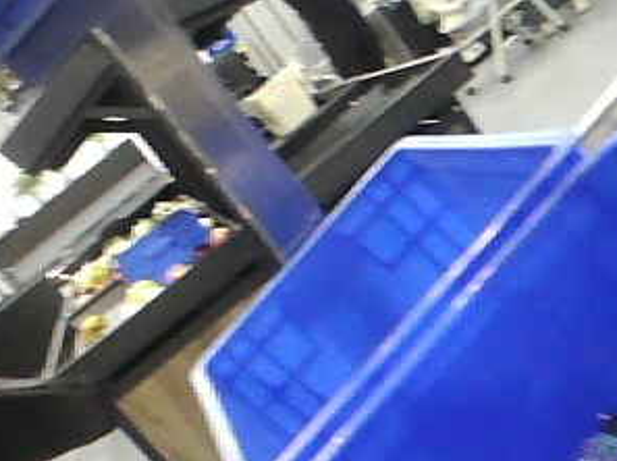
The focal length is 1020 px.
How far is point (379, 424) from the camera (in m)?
0.593
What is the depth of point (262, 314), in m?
1.032
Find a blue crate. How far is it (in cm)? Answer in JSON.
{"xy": [441, 200], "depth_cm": 103.4}
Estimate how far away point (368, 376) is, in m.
0.643
